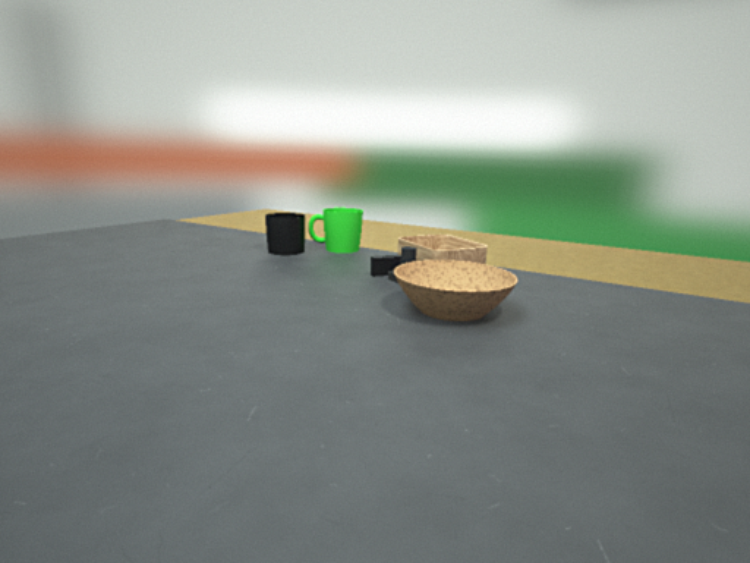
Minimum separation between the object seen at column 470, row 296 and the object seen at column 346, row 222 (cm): 25.6
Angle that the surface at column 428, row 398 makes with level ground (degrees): 0
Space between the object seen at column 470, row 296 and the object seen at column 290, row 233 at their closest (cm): 28.4
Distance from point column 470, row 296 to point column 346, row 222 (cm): 39.1
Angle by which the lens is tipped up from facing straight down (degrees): 74
